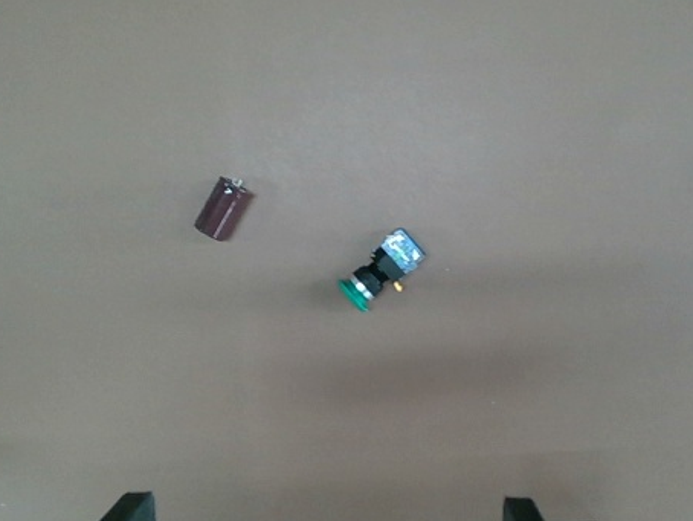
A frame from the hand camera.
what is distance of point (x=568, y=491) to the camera It's 55.9 centimetres away.
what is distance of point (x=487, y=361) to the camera It's 55.2 centimetres away.
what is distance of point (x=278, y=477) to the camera It's 57.6 centimetres away.
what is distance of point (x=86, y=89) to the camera It's 55.1 centimetres away.
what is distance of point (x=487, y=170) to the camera It's 53.5 centimetres away.
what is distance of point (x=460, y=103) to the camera It's 53.1 centimetres away.
